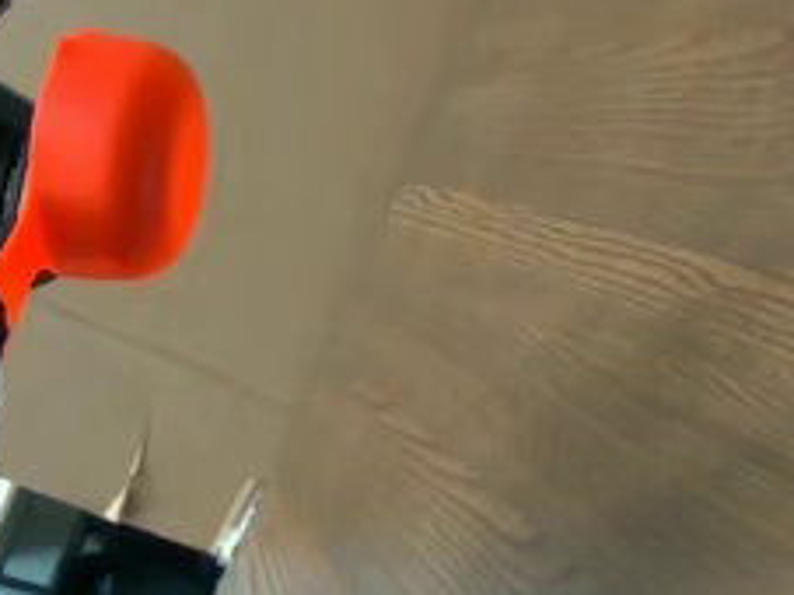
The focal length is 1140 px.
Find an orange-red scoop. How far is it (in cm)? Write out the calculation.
Location: (120, 124)
Opposite edges: (30, 169), (197, 221)
Apparent size = √((197 − 30)² + (221 − 169)²) = 175 px
Physical size ≈ 4.4 cm
Depth = focal length × physical size / apparent size = 1140 × 4.4 / 175 = 28.7 cm
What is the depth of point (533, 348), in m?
0.659
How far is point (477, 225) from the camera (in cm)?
80.2
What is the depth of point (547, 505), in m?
0.580
